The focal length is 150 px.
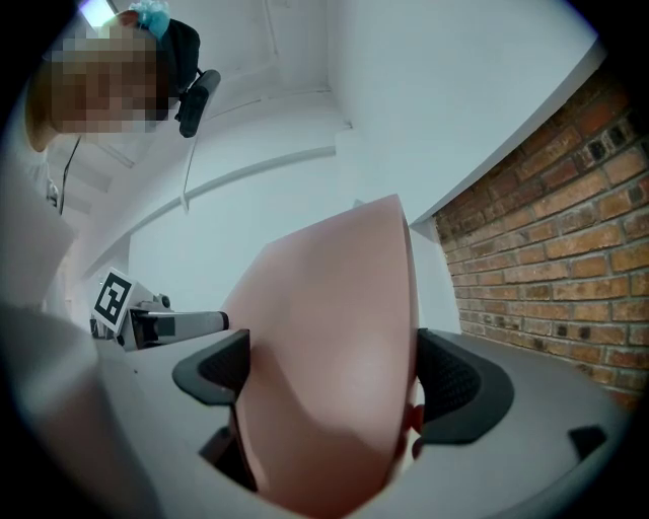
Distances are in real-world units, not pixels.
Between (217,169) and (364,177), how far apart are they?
1.13 m

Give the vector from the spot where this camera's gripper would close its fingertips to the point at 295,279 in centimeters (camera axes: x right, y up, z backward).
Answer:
(-1.7, 3.7, -1.3)

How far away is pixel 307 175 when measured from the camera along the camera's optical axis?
1.00m

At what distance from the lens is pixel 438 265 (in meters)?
0.69

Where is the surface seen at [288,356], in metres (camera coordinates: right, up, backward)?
(-0.022, -0.059, -0.082)

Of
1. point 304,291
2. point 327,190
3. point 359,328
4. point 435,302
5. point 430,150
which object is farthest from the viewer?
point 327,190

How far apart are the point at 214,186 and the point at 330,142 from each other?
976mm

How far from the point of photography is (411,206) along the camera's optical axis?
659 mm

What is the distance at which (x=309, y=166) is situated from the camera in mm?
1015

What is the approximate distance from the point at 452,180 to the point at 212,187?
1.52 metres

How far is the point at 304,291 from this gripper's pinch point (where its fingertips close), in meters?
0.03

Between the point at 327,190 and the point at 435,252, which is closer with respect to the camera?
the point at 435,252

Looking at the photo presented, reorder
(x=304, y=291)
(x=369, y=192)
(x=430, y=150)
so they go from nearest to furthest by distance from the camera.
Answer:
(x=304, y=291)
(x=430, y=150)
(x=369, y=192)

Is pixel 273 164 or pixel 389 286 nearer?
pixel 389 286

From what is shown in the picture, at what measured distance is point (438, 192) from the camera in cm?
46.6

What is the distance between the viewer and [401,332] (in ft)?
0.21

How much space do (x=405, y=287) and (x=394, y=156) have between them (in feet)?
2.72

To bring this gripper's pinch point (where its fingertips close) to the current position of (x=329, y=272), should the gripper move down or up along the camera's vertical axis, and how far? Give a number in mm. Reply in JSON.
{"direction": "up", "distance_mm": 43}

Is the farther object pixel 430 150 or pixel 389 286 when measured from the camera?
pixel 430 150

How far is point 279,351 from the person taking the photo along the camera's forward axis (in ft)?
0.29

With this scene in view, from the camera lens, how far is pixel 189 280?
2.972 feet

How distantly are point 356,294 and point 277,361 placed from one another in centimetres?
6.6

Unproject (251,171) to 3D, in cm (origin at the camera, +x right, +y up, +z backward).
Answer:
(-56.1, 66.6, -101.7)

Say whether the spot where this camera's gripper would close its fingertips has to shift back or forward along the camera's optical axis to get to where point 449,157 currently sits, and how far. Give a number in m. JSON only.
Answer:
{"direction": "forward", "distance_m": 0.251}

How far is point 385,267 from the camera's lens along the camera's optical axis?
0.10 m

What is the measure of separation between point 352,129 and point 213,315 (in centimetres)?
136.9

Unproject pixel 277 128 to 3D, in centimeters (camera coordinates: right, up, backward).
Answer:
(-40.3, 109.8, -102.8)
